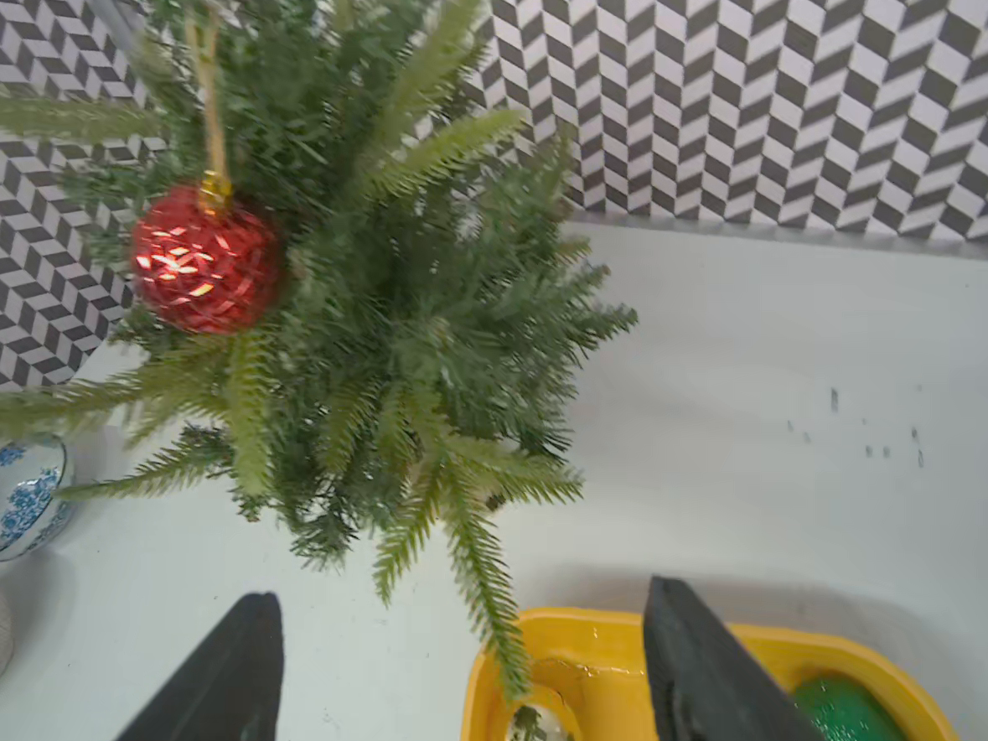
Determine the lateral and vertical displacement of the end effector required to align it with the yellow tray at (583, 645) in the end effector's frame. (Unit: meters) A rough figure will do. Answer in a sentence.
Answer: The gripper should go 0.11 meters to the right and 0.27 meters down.
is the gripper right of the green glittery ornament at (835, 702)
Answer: No.
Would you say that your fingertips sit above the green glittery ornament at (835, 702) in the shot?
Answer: Yes.
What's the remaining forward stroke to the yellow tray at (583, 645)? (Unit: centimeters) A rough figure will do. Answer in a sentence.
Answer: Along where the gripper points, the separation between its tips and the yellow tray at (583, 645) is 17 centimeters.
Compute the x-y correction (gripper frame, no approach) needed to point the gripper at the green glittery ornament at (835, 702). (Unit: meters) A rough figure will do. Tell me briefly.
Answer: You'd move 0.23 meters to the right and 0.24 meters down.
